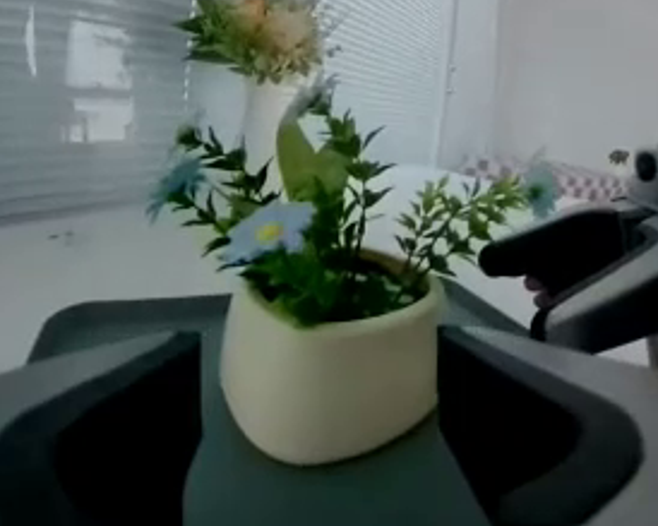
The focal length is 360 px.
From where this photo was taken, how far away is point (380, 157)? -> About 1.119 metres from the camera.
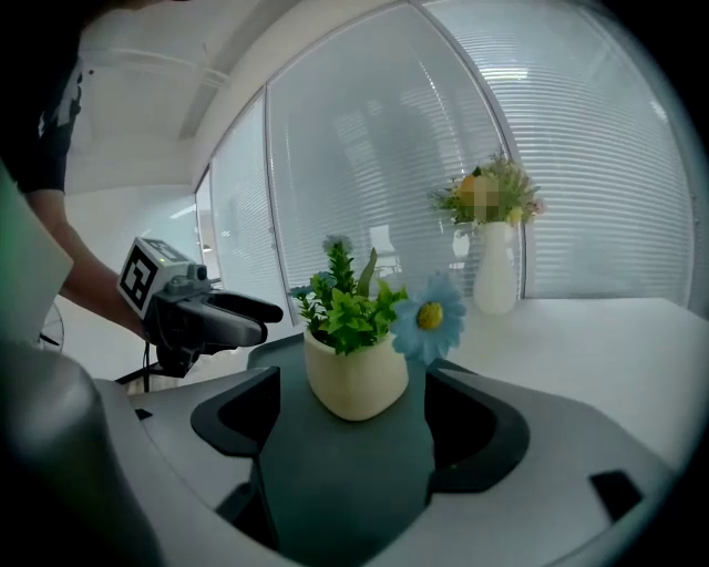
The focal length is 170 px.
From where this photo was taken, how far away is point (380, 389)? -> About 0.137 metres from the camera.
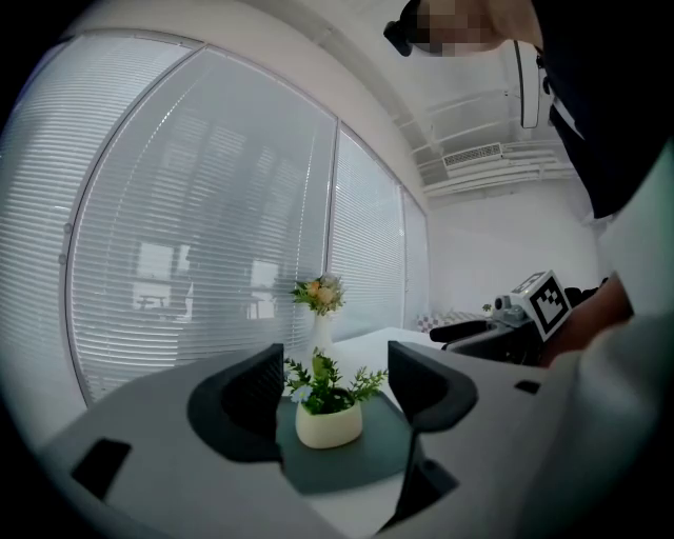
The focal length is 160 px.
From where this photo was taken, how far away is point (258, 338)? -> About 0.587 metres from the camera.
